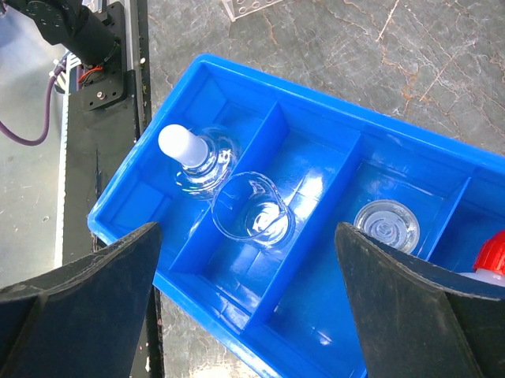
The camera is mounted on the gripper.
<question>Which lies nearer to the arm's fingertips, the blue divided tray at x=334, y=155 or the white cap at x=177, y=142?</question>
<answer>white cap</answer>
